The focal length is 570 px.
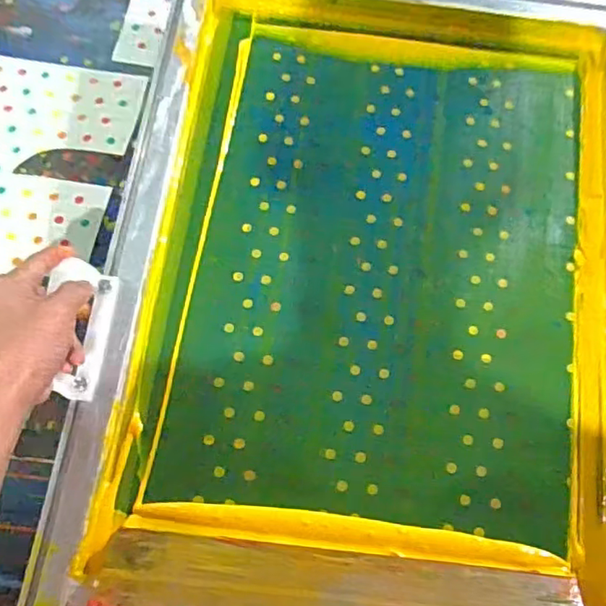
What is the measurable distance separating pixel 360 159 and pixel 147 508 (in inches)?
16.75

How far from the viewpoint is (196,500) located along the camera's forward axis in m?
0.494

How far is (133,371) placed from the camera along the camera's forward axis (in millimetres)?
544

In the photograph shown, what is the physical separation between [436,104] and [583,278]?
25.9cm

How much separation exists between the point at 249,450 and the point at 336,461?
0.267 ft

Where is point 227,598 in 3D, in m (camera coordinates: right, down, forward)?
(-0.059, 0.229, 0.409)

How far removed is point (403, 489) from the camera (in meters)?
0.494

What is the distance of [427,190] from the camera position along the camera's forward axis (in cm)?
64.5

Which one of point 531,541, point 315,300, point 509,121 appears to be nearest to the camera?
point 531,541

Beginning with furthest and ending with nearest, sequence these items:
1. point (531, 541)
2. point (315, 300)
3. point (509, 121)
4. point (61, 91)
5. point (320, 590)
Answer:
point (61, 91) > point (509, 121) > point (315, 300) > point (531, 541) > point (320, 590)

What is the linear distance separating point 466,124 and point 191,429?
0.453 metres

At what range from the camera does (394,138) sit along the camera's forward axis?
0.673 m

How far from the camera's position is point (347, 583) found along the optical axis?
42.7 centimetres

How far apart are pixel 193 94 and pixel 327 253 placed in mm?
238

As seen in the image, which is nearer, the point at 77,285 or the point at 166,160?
the point at 77,285

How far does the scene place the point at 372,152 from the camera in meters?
0.665

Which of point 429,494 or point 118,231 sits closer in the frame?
point 429,494

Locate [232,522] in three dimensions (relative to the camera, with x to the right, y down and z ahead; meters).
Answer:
(-0.062, 0.193, 0.475)

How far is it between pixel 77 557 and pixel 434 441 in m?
0.325

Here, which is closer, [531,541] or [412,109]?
[531,541]

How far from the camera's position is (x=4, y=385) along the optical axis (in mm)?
428

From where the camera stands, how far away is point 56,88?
76.8 cm

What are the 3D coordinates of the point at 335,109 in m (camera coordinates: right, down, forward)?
(0.040, -0.206, 0.694)
